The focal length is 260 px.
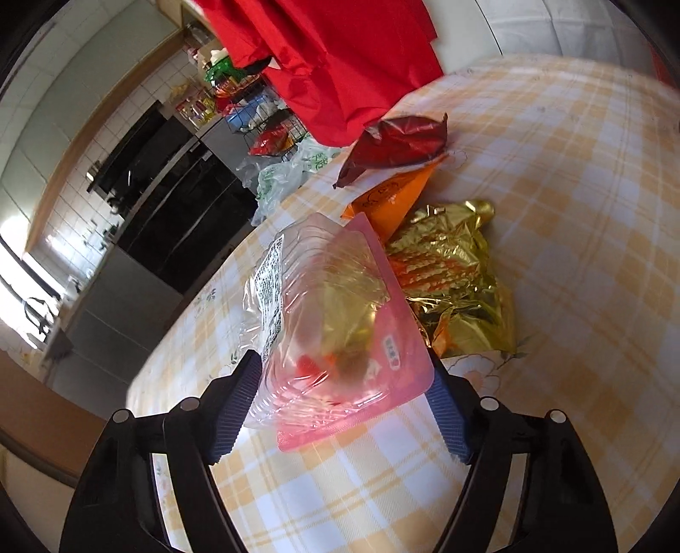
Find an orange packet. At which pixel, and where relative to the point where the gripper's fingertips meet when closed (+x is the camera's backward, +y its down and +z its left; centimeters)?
(395, 200), offset (-4.2, -9.2, -4.0)

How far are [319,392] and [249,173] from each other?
130.8cm

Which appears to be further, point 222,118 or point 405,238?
point 222,118

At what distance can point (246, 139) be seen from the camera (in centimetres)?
124.2

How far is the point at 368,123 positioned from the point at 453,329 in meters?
0.442

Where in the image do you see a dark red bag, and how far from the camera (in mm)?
(400,145), 223 mm

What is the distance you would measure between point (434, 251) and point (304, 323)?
91mm

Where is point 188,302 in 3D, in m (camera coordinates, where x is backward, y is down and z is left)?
(-1.693, 0.142, 1.091)

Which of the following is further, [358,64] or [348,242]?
[358,64]

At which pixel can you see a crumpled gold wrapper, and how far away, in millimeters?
(455, 289), 128 millimeters

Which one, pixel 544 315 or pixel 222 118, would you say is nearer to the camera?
pixel 544 315

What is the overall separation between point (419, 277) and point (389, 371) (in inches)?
2.24

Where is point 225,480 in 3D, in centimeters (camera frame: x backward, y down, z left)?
(-15.2, 15.9, 9.0)

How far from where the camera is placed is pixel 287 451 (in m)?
0.144

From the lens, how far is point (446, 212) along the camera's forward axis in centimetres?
16.5

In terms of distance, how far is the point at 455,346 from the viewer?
120 millimetres

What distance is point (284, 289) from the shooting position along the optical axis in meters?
0.129

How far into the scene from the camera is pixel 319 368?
10.6 cm

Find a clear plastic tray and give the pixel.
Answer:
(323, 315)

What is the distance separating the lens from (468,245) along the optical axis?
142 mm

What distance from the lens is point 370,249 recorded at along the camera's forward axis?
0.155 m
